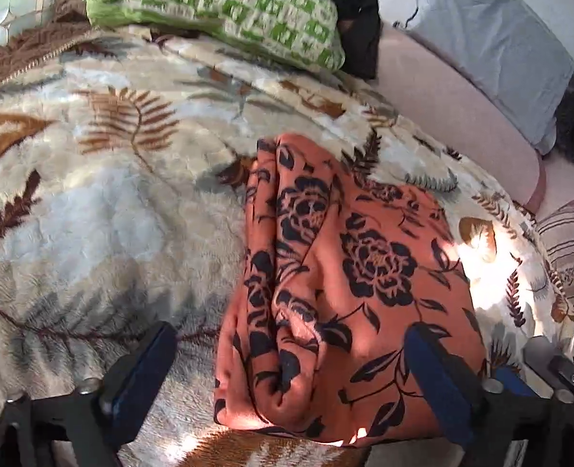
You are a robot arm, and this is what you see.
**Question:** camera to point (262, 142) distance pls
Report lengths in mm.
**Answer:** 258 millimeters

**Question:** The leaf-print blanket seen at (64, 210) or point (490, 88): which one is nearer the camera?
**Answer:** the leaf-print blanket seen at (64, 210)

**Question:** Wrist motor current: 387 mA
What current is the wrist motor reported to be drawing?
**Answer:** 387 mA

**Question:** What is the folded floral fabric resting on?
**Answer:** A leaf-print blanket

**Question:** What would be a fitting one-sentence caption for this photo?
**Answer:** A robot gripper approaches a folded orange cloth with black flowers on a patterned blanket.

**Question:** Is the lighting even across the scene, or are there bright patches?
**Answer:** Uneven, with bright patches

